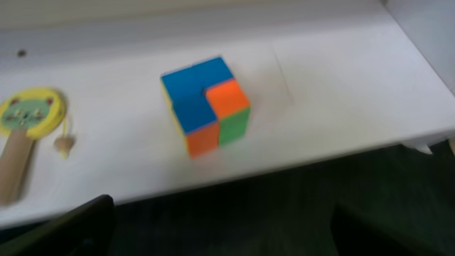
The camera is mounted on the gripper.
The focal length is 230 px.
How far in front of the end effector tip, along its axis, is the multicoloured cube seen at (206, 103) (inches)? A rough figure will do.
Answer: 3 in forward.
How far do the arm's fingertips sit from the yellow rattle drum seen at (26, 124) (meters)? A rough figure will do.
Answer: The fingertips are 0.20 m from the yellow rattle drum seen at (26, 124).
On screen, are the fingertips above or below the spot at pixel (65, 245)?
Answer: The fingertips appear above the spot at pixel (65, 245) in the shot.
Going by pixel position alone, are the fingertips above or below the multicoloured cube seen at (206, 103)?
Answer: In the image, the fingertips are below the multicoloured cube seen at (206, 103).
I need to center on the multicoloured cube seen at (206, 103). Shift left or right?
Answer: Left!
